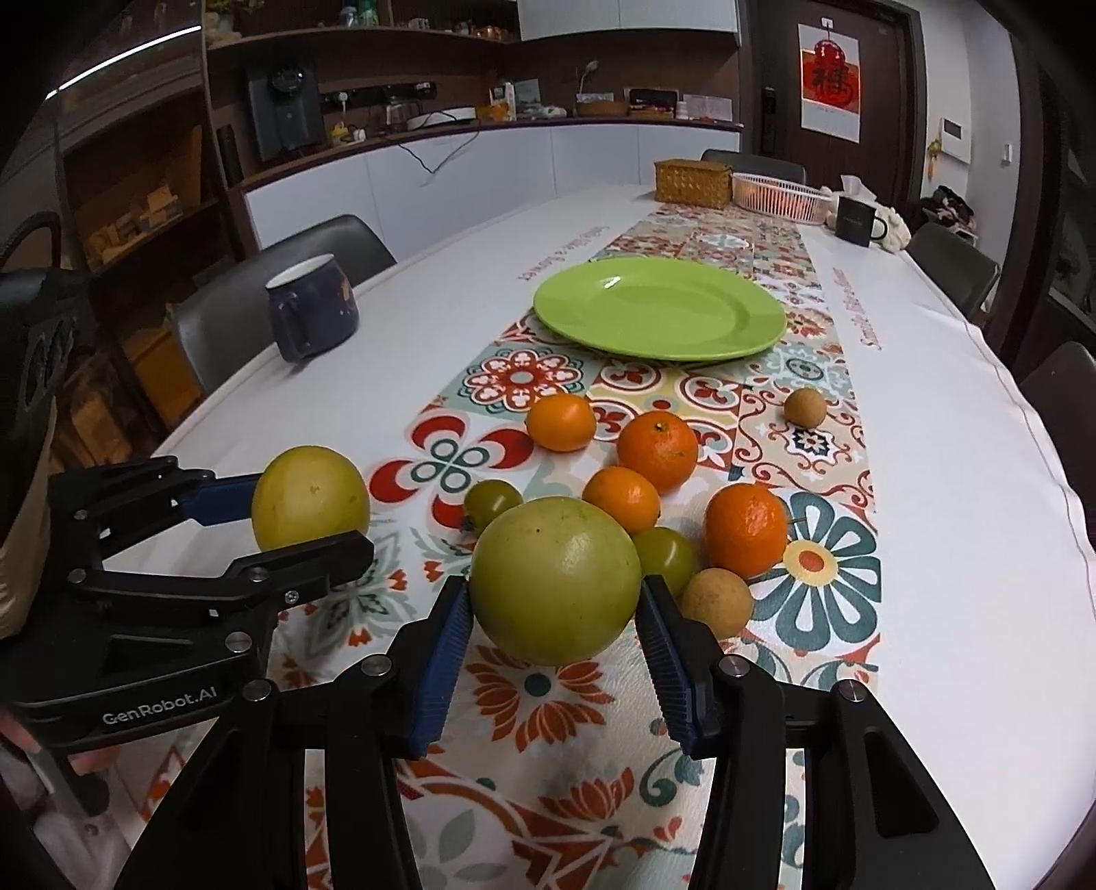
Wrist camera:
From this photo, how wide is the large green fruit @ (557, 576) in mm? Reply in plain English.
The large green fruit @ (557, 576) has a width of 44 mm.

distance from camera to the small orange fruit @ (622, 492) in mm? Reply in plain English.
From the viewpoint of this photo, the small orange fruit @ (622, 492) is 178 mm away.

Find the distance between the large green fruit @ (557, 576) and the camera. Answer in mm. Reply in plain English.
In this image, the depth of the large green fruit @ (557, 576) is roughly 95 mm.

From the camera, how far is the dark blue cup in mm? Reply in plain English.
The dark blue cup appears at a camera distance of 334 mm.

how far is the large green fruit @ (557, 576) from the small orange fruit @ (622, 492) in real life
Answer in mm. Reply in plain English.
The segment joining the small orange fruit @ (622, 492) and the large green fruit @ (557, 576) has a length of 89 mm.

